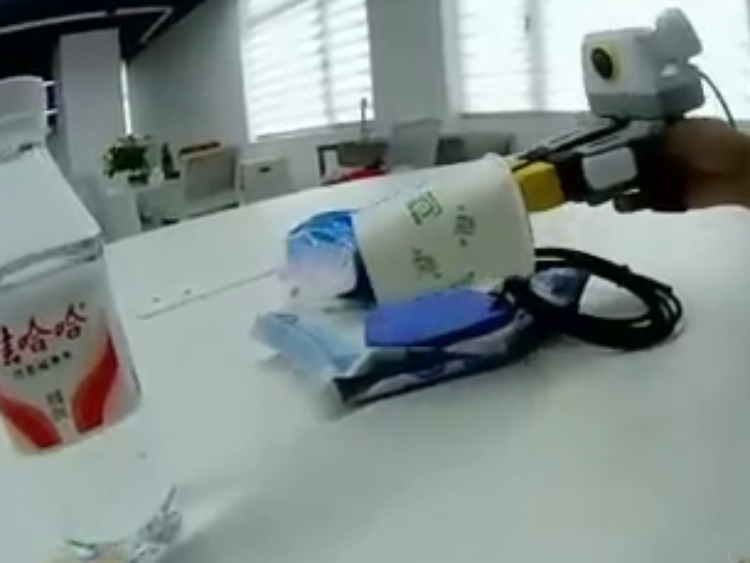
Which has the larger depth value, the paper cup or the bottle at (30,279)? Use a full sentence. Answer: Looking at the paper cup and the bottle at (30,279), the one further back is the paper cup.
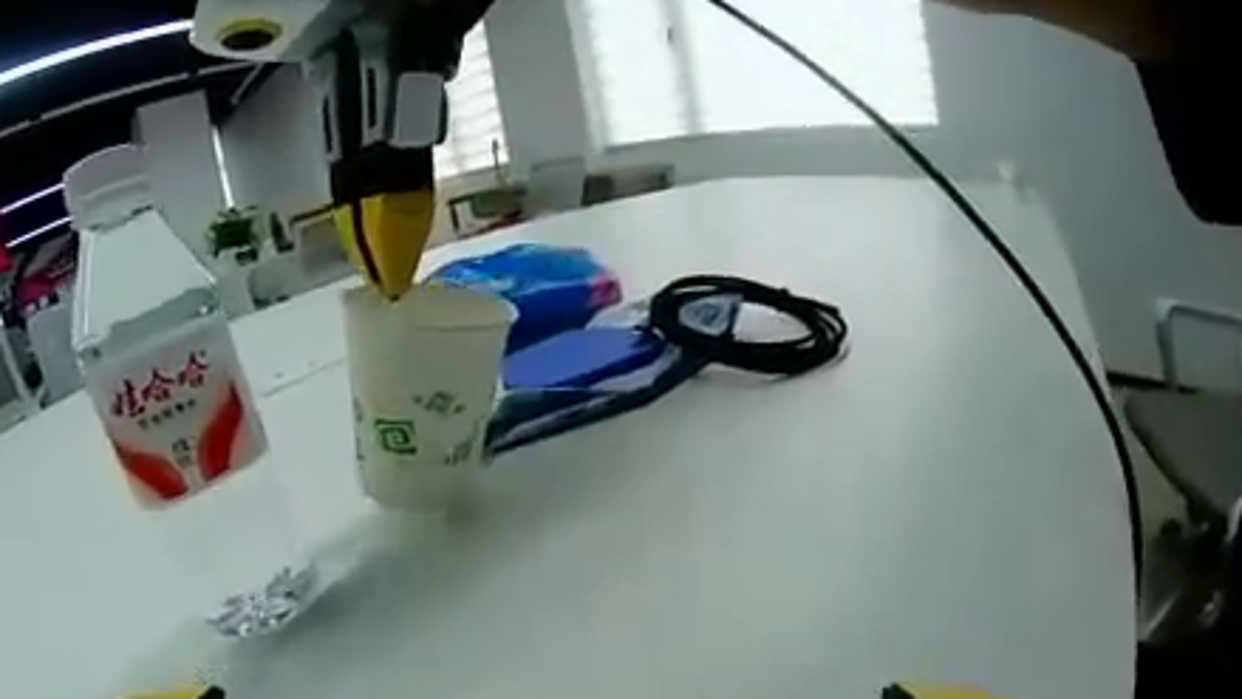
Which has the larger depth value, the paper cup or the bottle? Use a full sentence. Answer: Looking at the paper cup and the bottle, the one further back is the paper cup.
